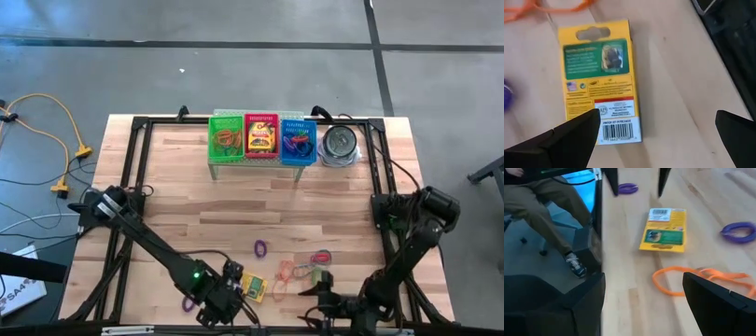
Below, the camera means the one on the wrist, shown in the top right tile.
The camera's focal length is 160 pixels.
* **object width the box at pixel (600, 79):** 7.1 centimeters
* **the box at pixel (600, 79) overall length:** 11.4 centimeters
